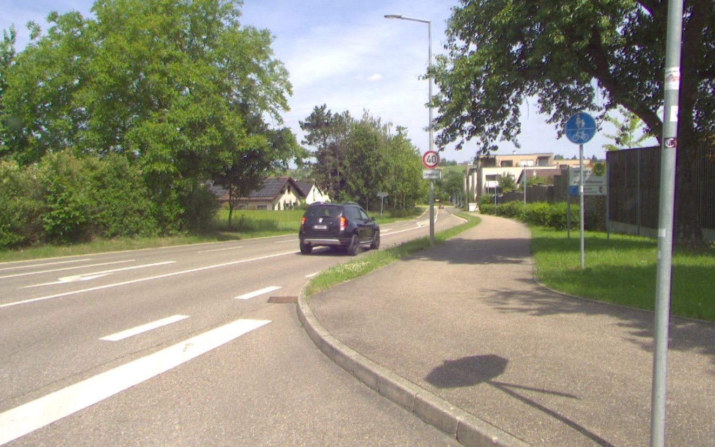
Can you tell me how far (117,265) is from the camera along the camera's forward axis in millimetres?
13244

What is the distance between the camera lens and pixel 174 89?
2303cm

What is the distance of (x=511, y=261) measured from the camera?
12718 mm

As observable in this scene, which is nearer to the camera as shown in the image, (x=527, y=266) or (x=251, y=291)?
(x=251, y=291)

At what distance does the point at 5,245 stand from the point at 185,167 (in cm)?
953

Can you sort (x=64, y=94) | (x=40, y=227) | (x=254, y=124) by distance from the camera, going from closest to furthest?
1. (x=40, y=227)
2. (x=64, y=94)
3. (x=254, y=124)

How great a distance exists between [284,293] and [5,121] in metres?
22.5

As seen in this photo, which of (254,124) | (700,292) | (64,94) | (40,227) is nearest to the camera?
(700,292)

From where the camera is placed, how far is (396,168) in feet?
241

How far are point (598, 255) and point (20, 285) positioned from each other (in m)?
11.7

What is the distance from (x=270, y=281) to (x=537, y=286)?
207 inches

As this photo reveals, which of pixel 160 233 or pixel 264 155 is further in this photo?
pixel 264 155

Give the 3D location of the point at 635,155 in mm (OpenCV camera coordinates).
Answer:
(11417, -2680, 22073)

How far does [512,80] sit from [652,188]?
12596 millimetres

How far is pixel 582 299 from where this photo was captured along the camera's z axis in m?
6.96

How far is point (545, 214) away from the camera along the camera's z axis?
29.2 meters

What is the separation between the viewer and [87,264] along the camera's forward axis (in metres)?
13.2

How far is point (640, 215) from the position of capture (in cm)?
2204

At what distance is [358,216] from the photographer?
17.6 metres

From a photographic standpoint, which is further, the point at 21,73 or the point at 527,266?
the point at 21,73

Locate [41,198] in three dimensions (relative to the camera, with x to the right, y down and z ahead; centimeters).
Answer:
(-1031, -77, 1693)

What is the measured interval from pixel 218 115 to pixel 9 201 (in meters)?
8.69

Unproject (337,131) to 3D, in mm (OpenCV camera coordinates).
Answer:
(-2676, -11594, 69024)
